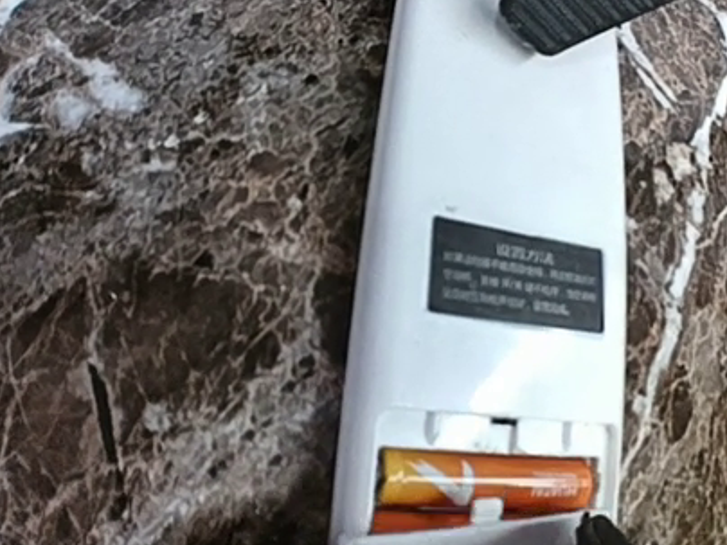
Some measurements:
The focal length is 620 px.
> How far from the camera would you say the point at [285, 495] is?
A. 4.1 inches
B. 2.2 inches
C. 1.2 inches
A.
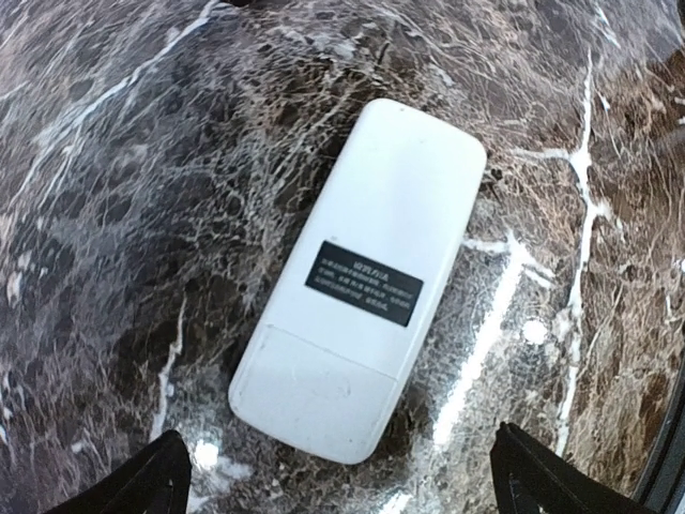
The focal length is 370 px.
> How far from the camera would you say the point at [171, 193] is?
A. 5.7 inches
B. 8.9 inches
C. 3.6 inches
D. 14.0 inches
A.
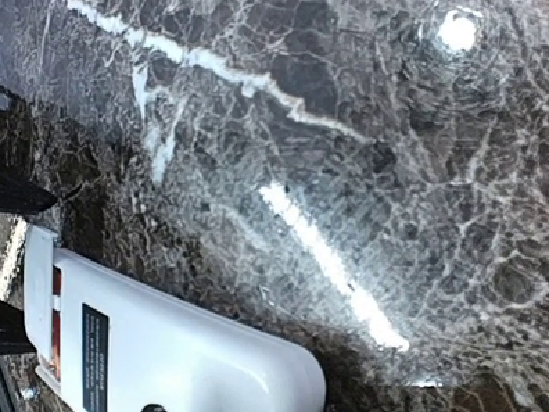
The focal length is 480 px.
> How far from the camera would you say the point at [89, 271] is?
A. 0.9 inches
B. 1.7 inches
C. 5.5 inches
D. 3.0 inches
C.
